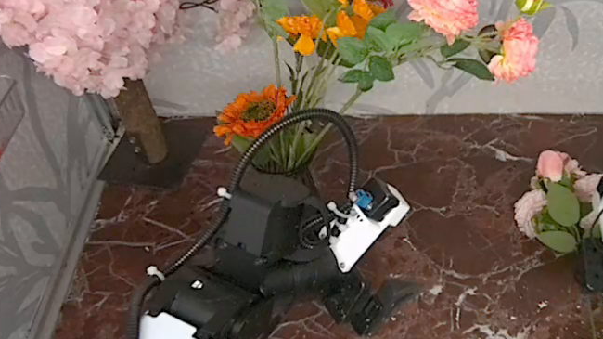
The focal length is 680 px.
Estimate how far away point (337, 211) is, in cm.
64.1
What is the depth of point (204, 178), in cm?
115.4
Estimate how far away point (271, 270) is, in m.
0.600
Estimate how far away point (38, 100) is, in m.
1.064
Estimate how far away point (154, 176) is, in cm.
115.4
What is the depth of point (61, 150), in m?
1.139
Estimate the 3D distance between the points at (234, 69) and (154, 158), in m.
0.204
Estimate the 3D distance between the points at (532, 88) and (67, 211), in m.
0.834
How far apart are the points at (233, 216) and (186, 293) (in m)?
0.075
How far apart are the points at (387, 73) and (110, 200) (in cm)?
59.5
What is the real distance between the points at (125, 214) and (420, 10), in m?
0.653
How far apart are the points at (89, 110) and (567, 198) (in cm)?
83.4
